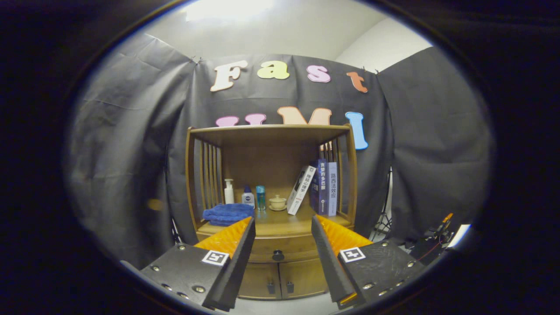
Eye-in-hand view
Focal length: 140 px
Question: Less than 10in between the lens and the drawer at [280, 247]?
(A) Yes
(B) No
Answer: B

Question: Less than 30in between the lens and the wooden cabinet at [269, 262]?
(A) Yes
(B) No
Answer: A

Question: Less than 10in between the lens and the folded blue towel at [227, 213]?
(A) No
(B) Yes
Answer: A

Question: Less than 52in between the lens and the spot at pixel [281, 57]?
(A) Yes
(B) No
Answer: A

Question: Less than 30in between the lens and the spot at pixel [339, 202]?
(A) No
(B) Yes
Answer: B

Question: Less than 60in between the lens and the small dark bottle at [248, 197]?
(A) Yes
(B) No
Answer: A

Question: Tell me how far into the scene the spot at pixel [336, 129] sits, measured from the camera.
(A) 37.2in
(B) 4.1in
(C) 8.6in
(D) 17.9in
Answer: D

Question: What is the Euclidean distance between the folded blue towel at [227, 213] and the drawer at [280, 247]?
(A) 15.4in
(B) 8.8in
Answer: B

